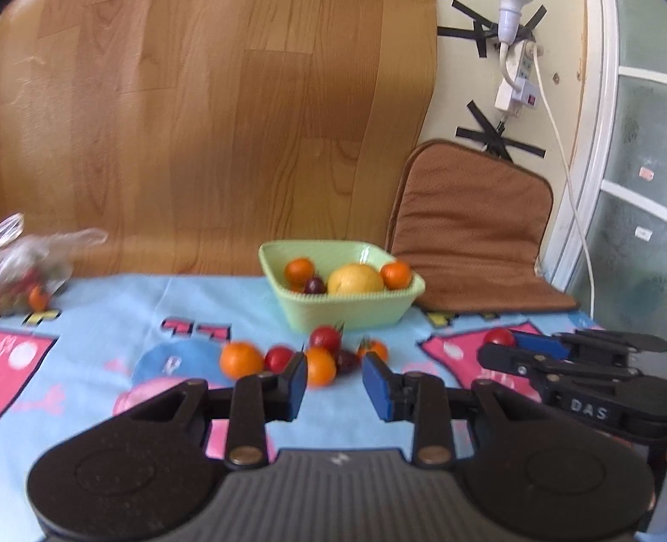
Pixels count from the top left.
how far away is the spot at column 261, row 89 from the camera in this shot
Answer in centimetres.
It's roughly 36.4 centimetres from the lens.
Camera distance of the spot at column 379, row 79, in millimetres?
I'd estimate 382 millimetres.
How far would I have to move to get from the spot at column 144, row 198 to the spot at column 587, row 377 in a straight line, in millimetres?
Around 536 millimetres.
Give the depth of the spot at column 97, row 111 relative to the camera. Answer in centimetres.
The spot at column 97, row 111 sits about 32.1 centimetres away.
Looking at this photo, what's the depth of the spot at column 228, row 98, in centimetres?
The spot at column 228, row 98 sits about 36.2 centimetres away.
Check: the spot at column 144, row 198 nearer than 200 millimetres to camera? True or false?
false
